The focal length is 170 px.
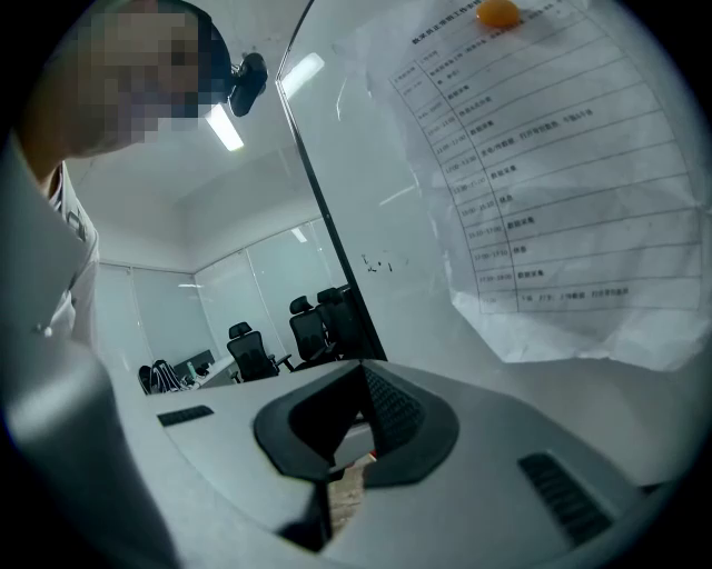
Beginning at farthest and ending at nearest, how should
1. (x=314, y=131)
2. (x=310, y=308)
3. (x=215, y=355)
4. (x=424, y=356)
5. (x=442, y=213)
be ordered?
(x=215, y=355) > (x=310, y=308) > (x=314, y=131) > (x=424, y=356) > (x=442, y=213)

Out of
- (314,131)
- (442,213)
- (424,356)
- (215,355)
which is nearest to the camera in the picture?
(442,213)

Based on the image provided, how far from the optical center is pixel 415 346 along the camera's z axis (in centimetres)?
18.5

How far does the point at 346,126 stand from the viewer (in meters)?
0.154

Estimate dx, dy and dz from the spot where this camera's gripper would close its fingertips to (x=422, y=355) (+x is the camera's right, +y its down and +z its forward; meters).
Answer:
(0.080, 0.034, 0.073)

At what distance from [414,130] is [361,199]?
91mm

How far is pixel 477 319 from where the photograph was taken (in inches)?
4.24

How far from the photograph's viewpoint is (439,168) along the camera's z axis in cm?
10.1

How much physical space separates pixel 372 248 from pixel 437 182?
0.102 metres

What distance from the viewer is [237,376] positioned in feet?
6.404

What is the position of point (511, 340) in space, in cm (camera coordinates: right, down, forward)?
(10.4, 4.1, 8.8)

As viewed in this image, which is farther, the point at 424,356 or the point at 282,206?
the point at 282,206

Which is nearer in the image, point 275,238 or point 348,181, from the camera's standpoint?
point 348,181

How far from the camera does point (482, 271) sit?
0.339 feet

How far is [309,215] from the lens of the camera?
2.579 m

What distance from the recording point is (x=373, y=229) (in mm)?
180

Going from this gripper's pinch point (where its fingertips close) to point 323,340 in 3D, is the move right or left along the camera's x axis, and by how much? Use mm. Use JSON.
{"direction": "left", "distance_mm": 438}

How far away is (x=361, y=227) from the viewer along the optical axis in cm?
19.5

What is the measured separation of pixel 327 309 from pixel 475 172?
2080 millimetres

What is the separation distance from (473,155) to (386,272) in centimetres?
13.4

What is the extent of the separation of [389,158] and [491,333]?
166 millimetres

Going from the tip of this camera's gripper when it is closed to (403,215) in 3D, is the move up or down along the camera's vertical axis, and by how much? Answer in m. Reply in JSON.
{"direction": "up", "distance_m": 0.112}

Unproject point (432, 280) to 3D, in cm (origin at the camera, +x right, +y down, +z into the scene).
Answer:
(6.4, 0.0, 14.1)

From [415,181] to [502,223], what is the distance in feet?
0.239

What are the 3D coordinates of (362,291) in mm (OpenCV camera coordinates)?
(4, 16, 239)

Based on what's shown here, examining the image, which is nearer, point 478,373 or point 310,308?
point 478,373

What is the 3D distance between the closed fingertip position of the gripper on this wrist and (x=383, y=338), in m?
0.138
